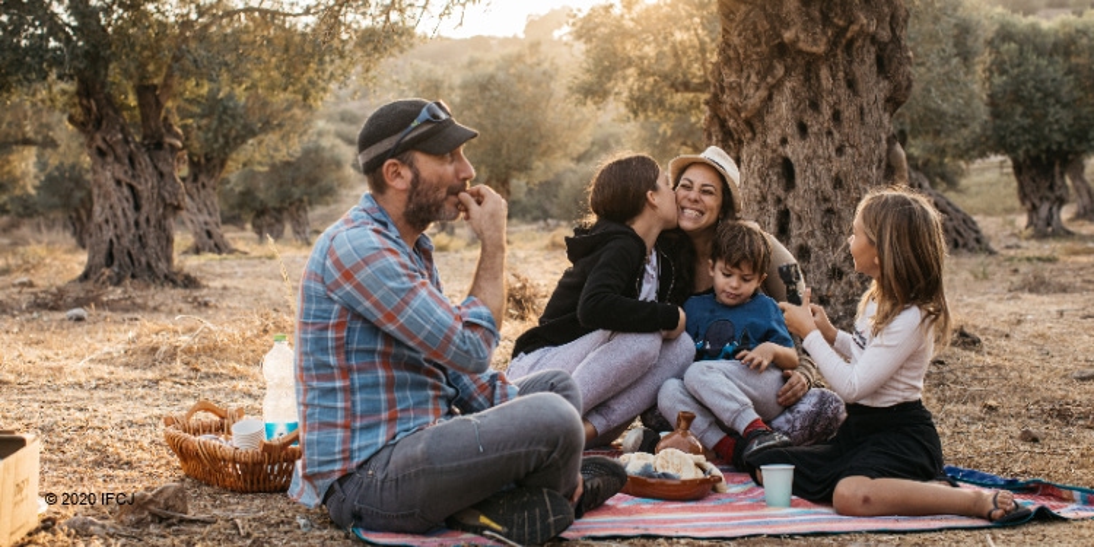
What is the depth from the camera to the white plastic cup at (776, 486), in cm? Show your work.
Edges: (776, 464), (776, 508)
Physical size parallel to the image plane ≈ 17.3 cm
Size in the image = 508 - 464 = 44 px
Focal length ≈ 970 px
Distance = focal length × physical size / size in the image = 970 × 17.3 / 44 = 381.4 cm
